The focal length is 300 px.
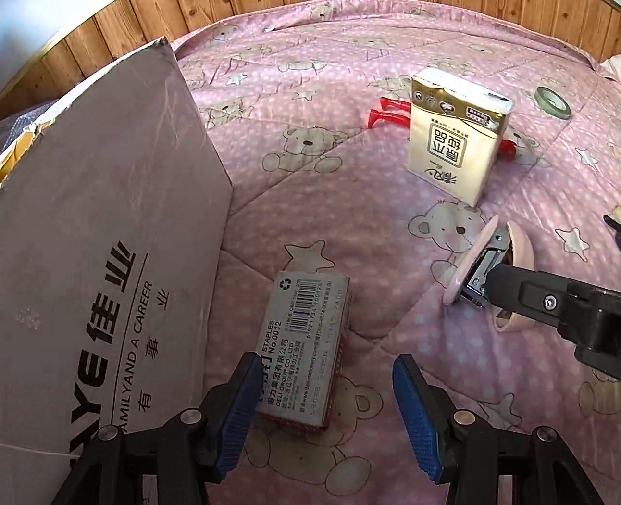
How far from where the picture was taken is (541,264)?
0.14m

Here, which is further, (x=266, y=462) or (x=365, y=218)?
(x=365, y=218)

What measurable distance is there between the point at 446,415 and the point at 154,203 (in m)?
0.13

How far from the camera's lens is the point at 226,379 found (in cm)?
13.3

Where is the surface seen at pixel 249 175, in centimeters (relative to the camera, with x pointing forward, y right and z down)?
(21.1, -4.6, -5.7)

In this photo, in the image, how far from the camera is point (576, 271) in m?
0.13

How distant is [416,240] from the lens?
15.8cm

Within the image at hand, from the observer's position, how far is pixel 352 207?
0.18 m

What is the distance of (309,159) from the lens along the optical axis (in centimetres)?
20.9

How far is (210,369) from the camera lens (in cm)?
13.8

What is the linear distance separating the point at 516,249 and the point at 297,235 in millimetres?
122

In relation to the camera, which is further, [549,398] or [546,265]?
[546,265]

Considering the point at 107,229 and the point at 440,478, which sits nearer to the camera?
the point at 440,478

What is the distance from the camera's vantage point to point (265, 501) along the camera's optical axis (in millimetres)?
97

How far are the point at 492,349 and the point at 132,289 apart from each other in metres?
0.16

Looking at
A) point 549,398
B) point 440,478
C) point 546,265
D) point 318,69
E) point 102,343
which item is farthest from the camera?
point 318,69

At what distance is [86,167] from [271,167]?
0.15 meters

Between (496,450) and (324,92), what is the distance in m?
0.30

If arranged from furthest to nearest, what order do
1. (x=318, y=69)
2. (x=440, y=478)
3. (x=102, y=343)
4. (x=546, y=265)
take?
1. (x=318, y=69)
2. (x=546, y=265)
3. (x=102, y=343)
4. (x=440, y=478)

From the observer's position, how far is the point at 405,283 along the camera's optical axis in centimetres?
14.5

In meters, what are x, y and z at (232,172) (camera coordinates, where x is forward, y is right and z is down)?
(0.217, -0.060, -0.062)

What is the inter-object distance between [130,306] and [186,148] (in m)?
0.08

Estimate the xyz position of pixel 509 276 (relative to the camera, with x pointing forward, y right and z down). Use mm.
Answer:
(99, 80, 8)
